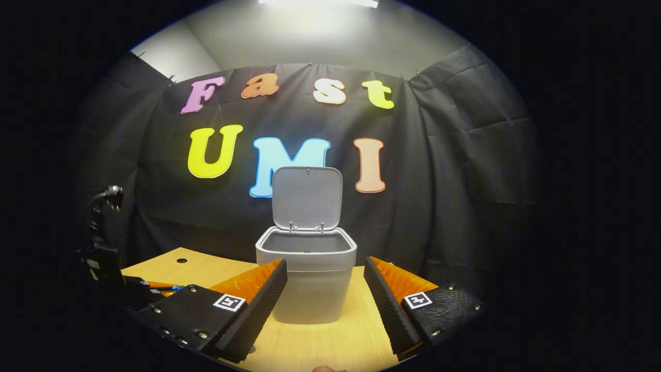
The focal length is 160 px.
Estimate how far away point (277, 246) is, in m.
0.422
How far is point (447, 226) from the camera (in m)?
0.667
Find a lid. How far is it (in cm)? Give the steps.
Position in the image: (306, 185)
Edge pixels: (272, 198), (341, 198)
Apparent size = 341 - 272 = 69 px
Real size ≈ 19.2 cm
Depth = focal length · real size / apparent size = 160 · 19.2 / 69 = 44.5 cm
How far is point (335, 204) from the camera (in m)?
0.463
